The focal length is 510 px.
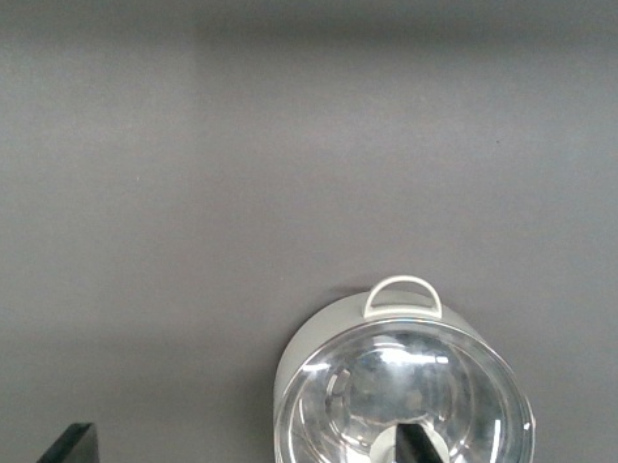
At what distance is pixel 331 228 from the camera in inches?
22.79

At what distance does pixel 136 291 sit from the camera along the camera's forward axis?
0.574 meters

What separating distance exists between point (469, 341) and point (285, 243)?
224 millimetres

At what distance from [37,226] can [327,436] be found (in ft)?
1.344

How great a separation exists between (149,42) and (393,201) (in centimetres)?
32.3

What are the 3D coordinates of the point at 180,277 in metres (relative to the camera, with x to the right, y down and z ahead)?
(-0.148, 0.053, 0.575)

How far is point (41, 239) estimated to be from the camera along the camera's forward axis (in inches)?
22.24

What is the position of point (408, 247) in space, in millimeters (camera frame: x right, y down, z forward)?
(112, 18, 584)

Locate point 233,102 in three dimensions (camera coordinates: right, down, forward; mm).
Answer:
(-85, -143, 565)

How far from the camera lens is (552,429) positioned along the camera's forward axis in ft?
1.992

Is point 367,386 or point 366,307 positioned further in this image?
point 367,386

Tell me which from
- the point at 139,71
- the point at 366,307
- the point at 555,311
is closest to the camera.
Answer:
the point at 366,307

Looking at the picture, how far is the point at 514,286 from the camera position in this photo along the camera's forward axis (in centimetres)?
59.3

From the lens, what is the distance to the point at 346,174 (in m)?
0.575

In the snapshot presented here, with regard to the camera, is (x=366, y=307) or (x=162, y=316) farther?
(x=162, y=316)

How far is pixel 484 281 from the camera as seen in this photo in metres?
0.591

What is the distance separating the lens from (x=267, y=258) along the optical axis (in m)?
0.578

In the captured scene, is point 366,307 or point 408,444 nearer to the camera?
point 408,444

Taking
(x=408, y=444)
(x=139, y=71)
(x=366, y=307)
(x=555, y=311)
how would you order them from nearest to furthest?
(x=408, y=444)
(x=366, y=307)
(x=139, y=71)
(x=555, y=311)

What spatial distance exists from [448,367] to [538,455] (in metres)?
0.188

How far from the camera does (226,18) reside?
22.02 inches

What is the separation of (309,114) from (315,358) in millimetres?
268

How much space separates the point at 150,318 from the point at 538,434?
1.580 ft
